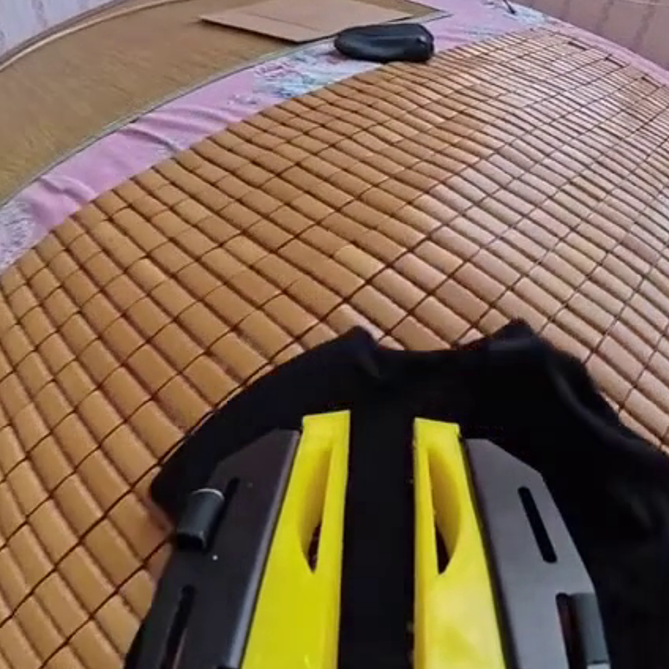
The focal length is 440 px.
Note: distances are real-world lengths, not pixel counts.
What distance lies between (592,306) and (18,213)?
0.55 metres

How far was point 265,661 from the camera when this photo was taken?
0.06 metres

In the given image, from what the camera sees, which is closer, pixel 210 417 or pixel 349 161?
pixel 210 417

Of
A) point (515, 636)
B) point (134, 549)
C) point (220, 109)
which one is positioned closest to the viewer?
point (515, 636)

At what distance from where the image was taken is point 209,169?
40.9cm

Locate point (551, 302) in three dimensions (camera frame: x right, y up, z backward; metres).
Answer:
(0.158, 0.028, -0.304)

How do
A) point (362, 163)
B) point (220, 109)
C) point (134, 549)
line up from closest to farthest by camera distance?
point (134, 549) → point (362, 163) → point (220, 109)

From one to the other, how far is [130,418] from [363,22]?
0.72 metres

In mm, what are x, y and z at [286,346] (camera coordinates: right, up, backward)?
(-31, -7, -287)

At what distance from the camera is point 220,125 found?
463 millimetres

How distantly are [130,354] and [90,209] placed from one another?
0.19m

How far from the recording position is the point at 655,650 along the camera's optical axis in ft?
0.49

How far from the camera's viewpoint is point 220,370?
0.28m

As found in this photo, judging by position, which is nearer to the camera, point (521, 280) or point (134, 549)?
point (134, 549)

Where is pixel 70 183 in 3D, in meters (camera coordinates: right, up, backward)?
(-0.281, 0.169, -0.424)

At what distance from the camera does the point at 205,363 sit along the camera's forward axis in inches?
11.09

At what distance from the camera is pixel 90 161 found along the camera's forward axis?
17.52 inches

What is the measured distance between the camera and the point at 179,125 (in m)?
0.47

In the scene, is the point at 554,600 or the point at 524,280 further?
the point at 524,280

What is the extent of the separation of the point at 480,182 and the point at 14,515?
1.469 feet

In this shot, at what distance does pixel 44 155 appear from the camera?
475 mm

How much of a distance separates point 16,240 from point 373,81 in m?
0.43

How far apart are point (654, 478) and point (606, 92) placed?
607mm
